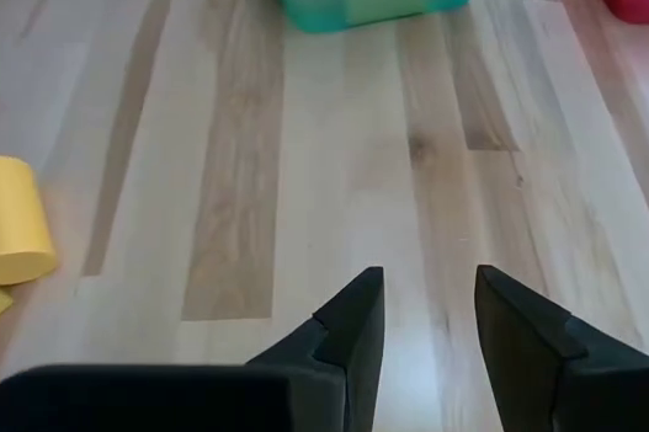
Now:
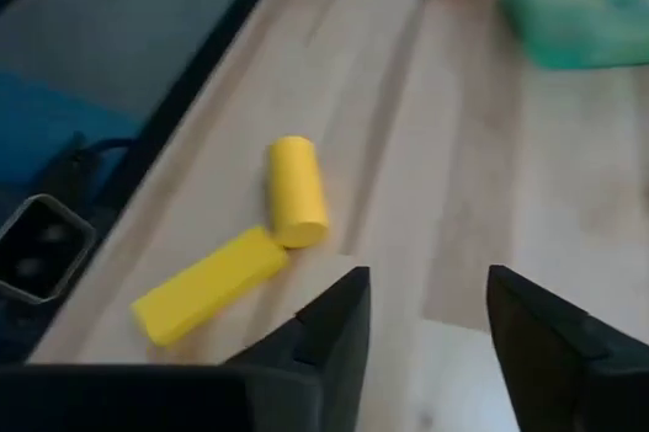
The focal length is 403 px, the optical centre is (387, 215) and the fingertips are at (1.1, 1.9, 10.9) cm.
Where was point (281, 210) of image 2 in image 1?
out of view
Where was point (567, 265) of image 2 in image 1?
[334, 232]
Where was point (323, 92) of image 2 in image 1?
[50, 98]
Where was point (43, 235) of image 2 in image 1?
out of view
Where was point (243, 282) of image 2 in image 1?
out of view
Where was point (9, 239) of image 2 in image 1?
out of view
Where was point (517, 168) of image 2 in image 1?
[280, 143]
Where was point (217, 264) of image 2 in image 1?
out of view
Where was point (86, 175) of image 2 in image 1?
out of view
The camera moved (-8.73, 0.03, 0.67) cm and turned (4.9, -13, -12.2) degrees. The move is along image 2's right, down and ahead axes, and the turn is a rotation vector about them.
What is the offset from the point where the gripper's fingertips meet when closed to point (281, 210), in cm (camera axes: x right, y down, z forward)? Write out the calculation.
In image 1: out of view, so can't triangulate
Estimated depth ≈ 21.5 cm
Right of the camera = (x − centre x) × depth ÷ focal length = (281 − 387) × 21.5 ÷ 403 = -5.7 cm
Down from the camera = (y − centre y) × depth ÷ focal length = (210 − 215) × 21.5 ÷ 403 = -0.3 cm
Offset = (right, down, depth) − fingertips = (-5.7, -0.3, 21.5) − (1.1, 1.9, 10.9) = (-6.8, -2.2, 10.6) cm
Would closing now pinch that exact spot? no
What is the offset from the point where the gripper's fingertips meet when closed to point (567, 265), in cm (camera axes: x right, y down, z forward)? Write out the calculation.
In image 1: (334, 232)
Lens distortion: small
With the camera's turn undone = (334, 232) rotated by (-4.9, 13, 12.2) degrees = (419, 265)
Parallax in x = 419 − 567 = -148 px
Pixels from centre = 419 − 387 = 32 px
Depth = (focal length × move right − pixels from centre × move ahead) ÷ parallax = (403 × (-8.73) − 32 × 0.67) ÷ (-148) = (-3518.19 − 21.44) ÷ (-148) = -3539.63 ÷ (-148) = 23.9 cm
Right of the camera = (x − centre x) × depth ÷ focal length = (567 − 387) × 23.9 ÷ 403 = 10.7 cm
Down from the camera = (y − centre y) × depth ÷ focal length = (265 − 215) × 23.9 ÷ 403 = 3.0 cm
Offset = (right, down, depth) − fingertips = (10.7, 3.0, 23.9) − (1.1, 1.9, 10.9) = (9.6, 1.1, 13.0) cm
Would closing now pinch that exact spot? no
